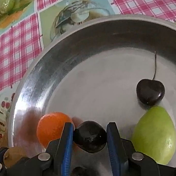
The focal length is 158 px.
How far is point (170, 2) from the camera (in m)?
0.175
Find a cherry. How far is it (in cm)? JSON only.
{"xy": [150, 91], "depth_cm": 13.4}
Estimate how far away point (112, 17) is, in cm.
15.8
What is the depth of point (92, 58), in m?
0.182
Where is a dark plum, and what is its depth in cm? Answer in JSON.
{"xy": [90, 140], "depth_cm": 11.2}
